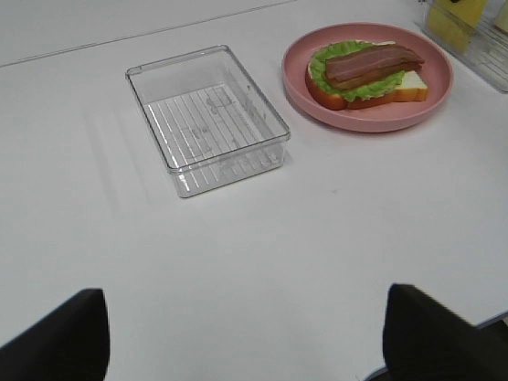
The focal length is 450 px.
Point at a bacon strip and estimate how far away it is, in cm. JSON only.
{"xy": [351, 70], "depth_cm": 55.1}
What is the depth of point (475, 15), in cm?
58.2
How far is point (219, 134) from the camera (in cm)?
53.8
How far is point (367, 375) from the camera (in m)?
0.35
